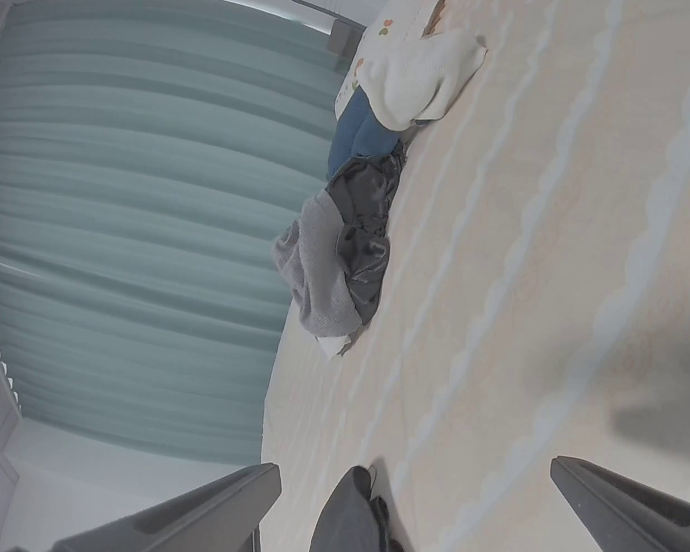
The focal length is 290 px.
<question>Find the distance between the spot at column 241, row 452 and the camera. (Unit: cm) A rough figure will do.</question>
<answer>It's roughly 230 centimeters from the lens.</answer>
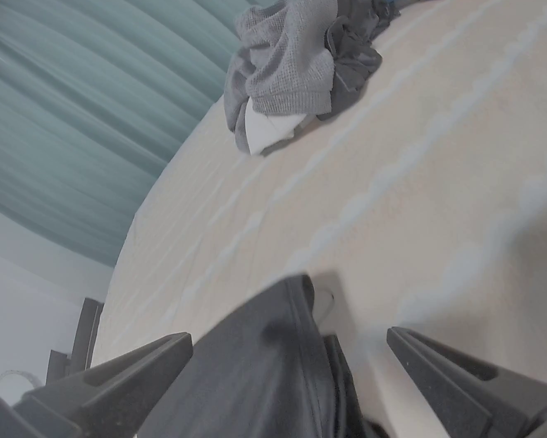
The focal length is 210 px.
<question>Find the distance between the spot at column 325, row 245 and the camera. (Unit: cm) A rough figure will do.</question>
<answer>It's roughly 14 centimeters from the lens.</answer>
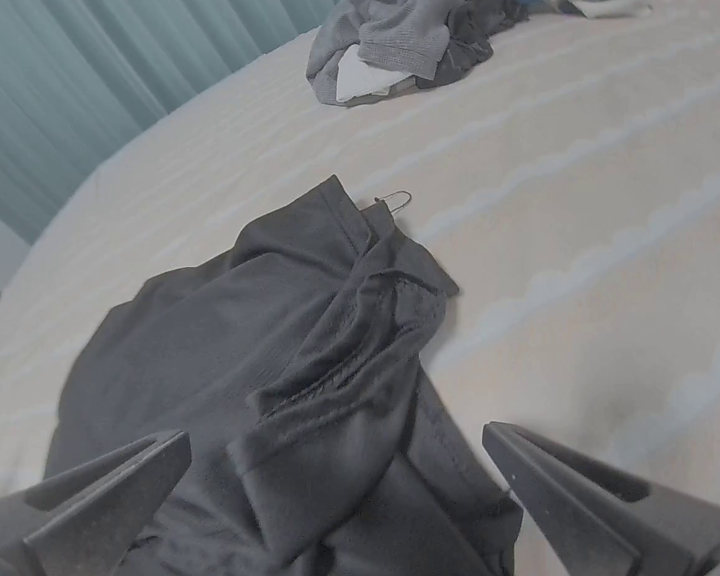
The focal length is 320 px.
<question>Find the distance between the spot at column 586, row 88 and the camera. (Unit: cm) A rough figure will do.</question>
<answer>It's roughly 22 centimeters from the lens.</answer>
